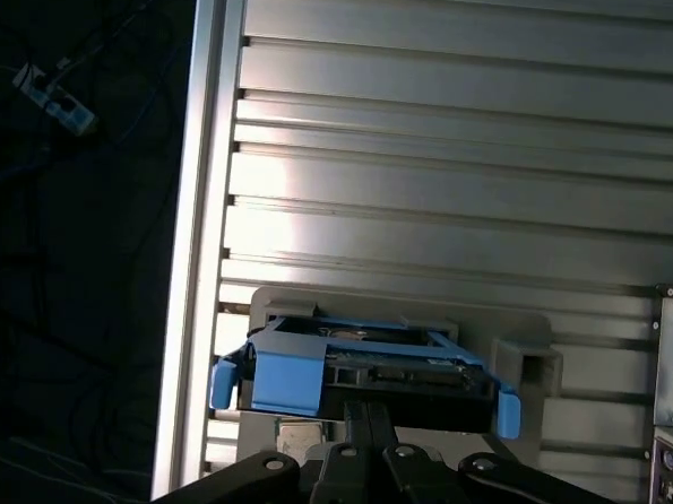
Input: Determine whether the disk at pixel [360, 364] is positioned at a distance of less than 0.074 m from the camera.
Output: No
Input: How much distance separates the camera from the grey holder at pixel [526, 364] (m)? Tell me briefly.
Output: 0.31 m.
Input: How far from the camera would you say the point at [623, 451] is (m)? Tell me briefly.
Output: The camera is 0.33 m from the point at [623, 451].
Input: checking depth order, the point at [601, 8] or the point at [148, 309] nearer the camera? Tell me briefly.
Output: The point at [601, 8] is the nearer one.
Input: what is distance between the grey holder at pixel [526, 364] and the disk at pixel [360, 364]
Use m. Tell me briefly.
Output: Close to 0.18 m.
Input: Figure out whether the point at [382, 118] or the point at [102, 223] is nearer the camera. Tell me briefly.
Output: I'd say the point at [382, 118].
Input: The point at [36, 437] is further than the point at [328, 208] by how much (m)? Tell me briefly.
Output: Roughly 0.83 m farther from the camera.
